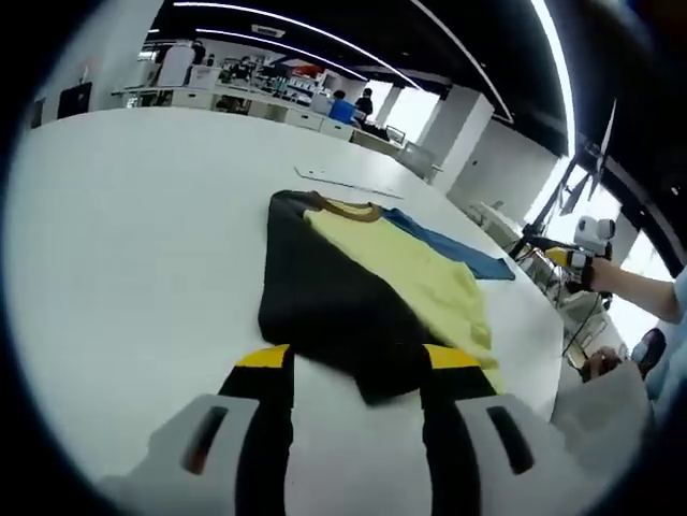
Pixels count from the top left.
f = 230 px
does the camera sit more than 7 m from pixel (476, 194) No
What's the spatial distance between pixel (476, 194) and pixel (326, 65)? Approximately 5.80 m
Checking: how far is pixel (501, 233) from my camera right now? Approximately 2.02 m
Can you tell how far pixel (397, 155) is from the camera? Approximately 2.80 m
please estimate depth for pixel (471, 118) Approximately 3.33 m
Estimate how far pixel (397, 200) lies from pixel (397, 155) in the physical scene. Approximately 2.58 m
